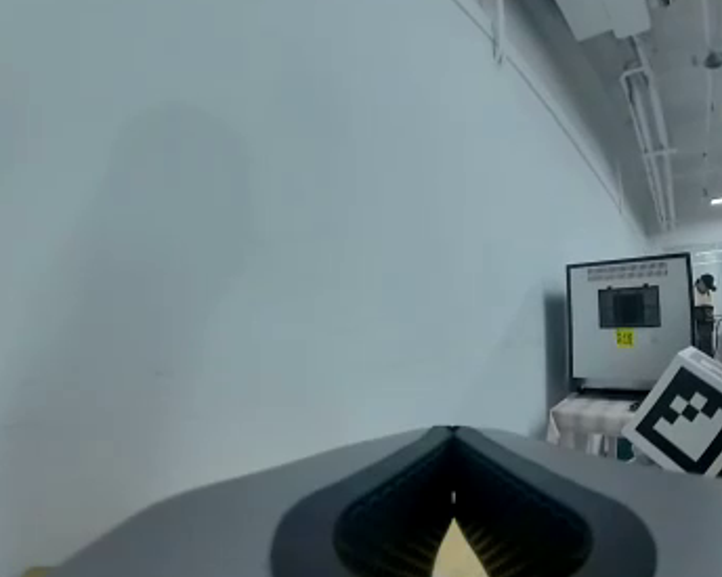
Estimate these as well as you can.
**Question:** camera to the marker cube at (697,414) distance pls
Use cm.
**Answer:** 10.1

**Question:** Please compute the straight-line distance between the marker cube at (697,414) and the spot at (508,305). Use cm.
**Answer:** 80.9

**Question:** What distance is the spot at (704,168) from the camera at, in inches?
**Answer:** 114.0

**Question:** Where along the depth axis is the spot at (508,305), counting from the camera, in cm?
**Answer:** 86.5

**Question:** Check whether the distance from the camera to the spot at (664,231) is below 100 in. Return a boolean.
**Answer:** false

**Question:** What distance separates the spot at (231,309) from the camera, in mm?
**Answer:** 450

